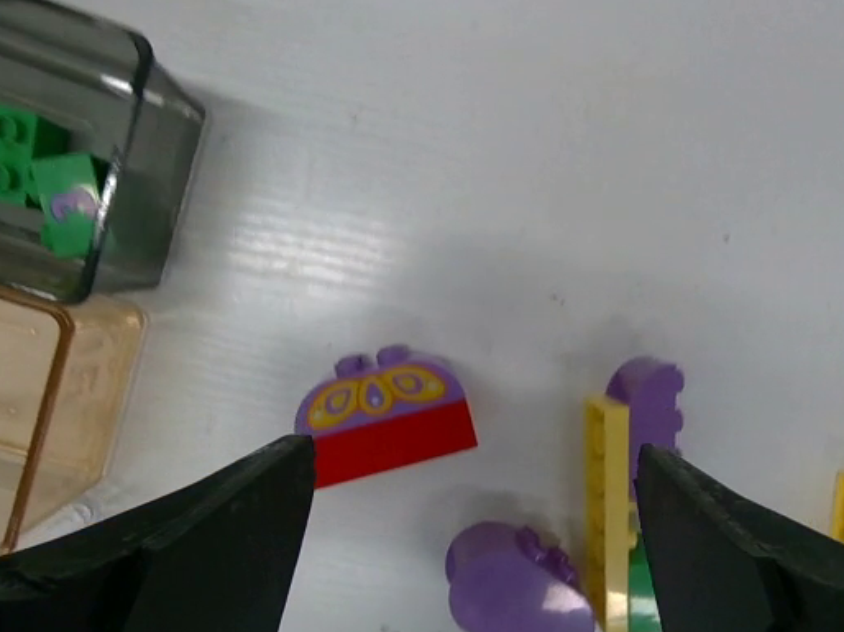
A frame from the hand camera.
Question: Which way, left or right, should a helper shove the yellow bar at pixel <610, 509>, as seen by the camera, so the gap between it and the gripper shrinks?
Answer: left

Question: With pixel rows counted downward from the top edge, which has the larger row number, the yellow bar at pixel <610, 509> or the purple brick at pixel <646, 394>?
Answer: the yellow bar

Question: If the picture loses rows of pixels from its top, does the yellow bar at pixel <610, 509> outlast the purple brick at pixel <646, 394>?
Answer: yes

